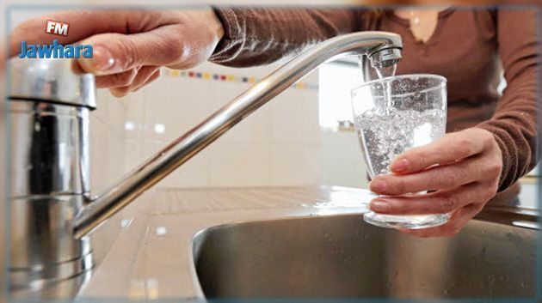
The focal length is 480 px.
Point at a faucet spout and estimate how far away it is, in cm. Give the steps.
Position in the image: (232, 117)
Endpoints: (75, 222), (395, 34)
Apparent size = sqrt((395 - 75)^2 + (222 - 34)^2) = 371 px
Actual size ≈ 21.0 cm
Distance = focal length * actual size / apparent size = 480 * 21.0 / 371 = 27.2 cm
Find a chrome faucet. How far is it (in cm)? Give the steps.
Position in the image: (64, 152)
Endpoints: (13, 200), (398, 35)
Apparent size = sqrt((398 - 13)^2 + (200 - 35)^2) = 419 px
Actual size ≈ 21.8 cm
Distance = focal length * actual size / apparent size = 480 * 21.8 / 419 = 25.0 cm
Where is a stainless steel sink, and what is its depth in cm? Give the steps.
Position in the image: (363, 259)
Endpoints: (195, 259), (533, 262)
Apparent size = sqrt((533 - 195)^2 + (262 - 259)^2) = 338 px
Actual size ≈ 30.2 cm
Distance = focal length * actual size / apparent size = 480 * 30.2 / 338 = 42.9 cm
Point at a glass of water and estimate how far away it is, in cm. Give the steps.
Position in the image: (398, 130)
Endpoints: (397, 227), (400, 76)
Apparent size = sqrt((400 - 397)^2 + (227 - 76)^2) = 151 px
Actual size ≈ 10.6 cm
Distance = focal length * actual size / apparent size = 480 * 10.6 / 151 = 33.7 cm
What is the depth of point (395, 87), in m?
0.329
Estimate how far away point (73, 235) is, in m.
0.253
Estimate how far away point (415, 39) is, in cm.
63.2
